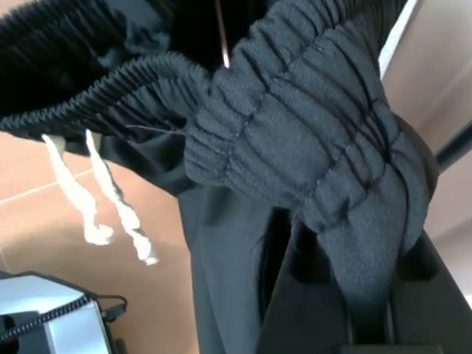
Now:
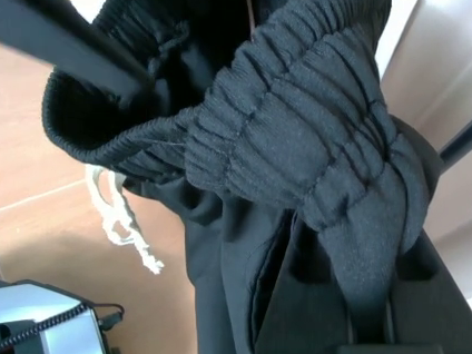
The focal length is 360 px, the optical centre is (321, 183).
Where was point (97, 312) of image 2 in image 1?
[100, 303]
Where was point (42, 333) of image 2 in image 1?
[46, 324]
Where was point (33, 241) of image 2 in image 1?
[37, 232]
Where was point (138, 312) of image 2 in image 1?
[141, 304]
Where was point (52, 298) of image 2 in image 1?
[56, 290]
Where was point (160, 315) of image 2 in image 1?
[164, 307]
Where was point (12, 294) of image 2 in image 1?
[16, 285]
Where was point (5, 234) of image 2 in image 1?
[8, 225]
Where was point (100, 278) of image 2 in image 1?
[104, 270]
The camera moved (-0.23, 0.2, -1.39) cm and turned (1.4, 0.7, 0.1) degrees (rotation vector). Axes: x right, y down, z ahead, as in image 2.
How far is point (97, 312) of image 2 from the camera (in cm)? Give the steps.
Match in image 1: (100, 303)
Lens distortion: small
Corrected for the turn = (100, 303) rotated by (-1.4, -0.7, -0.1) degrees = (92, 314)
Parallax in x = 92 - 97 = -5 px, too small to triangulate
Depth ~ 88.6 cm
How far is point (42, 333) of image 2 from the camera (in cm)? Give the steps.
Match in image 1: (46, 324)
Lens distortion: too large to triangulate
Depth ~ 80.5 cm
